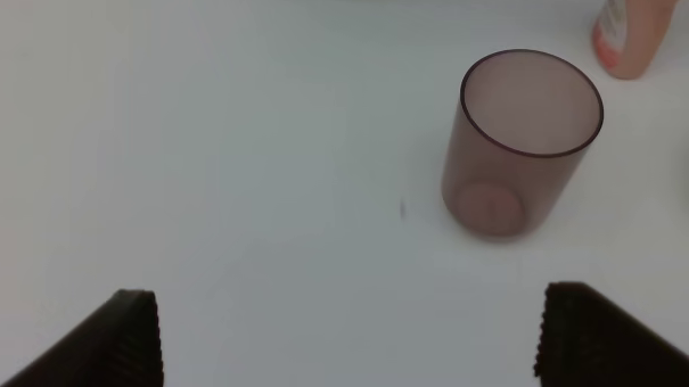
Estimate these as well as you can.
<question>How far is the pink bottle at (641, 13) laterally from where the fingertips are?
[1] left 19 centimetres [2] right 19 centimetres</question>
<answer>[2] right 19 centimetres</answer>
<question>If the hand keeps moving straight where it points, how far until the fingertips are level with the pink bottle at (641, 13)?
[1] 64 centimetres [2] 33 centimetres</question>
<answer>[2] 33 centimetres</answer>
